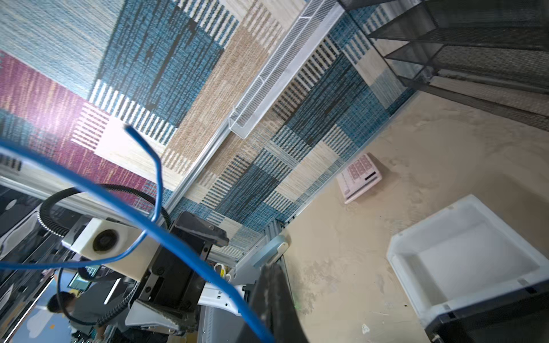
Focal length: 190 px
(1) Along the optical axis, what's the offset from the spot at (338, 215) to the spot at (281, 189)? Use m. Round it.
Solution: 0.18
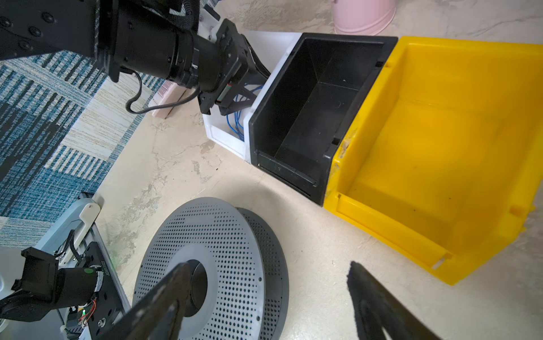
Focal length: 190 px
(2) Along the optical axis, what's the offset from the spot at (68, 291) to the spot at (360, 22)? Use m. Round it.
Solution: -0.05
